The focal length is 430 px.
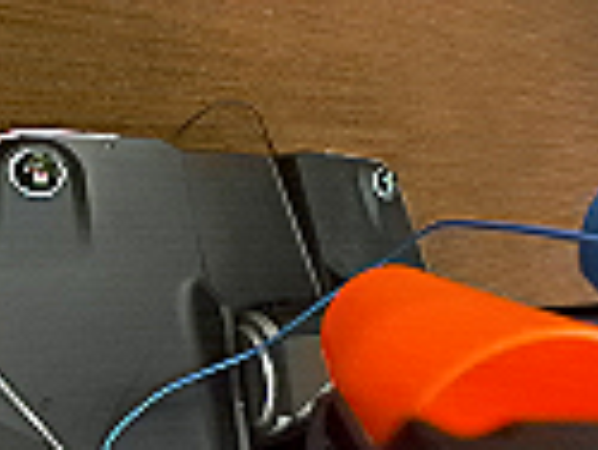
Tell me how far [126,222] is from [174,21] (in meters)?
0.538

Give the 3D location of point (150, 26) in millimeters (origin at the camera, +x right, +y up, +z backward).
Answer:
(-289, 387, -827)

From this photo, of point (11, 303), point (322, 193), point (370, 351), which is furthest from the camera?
point (322, 193)

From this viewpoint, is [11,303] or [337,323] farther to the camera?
[11,303]

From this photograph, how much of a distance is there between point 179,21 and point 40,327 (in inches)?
26.29

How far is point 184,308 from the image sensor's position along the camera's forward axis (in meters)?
0.481

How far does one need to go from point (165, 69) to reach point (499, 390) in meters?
0.782

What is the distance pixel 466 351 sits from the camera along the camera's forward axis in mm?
129

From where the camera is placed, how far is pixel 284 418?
1.379ft

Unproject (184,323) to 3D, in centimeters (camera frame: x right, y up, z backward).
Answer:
(-12.8, -10.9, -47.5)

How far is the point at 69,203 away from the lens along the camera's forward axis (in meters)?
0.460

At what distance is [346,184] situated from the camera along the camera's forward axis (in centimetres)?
73.0

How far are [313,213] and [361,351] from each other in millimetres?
506

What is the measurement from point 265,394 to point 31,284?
257mm

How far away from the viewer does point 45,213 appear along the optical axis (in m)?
0.444

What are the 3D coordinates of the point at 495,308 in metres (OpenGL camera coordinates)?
(0.065, -0.028, -0.149)

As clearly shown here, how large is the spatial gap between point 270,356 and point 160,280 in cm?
15.4

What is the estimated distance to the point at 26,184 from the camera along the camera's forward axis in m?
0.437

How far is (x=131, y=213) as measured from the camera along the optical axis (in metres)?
0.493

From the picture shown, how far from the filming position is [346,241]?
682 millimetres

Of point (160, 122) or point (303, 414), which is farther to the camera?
point (160, 122)

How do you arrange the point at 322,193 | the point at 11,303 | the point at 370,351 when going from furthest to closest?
the point at 322,193, the point at 11,303, the point at 370,351
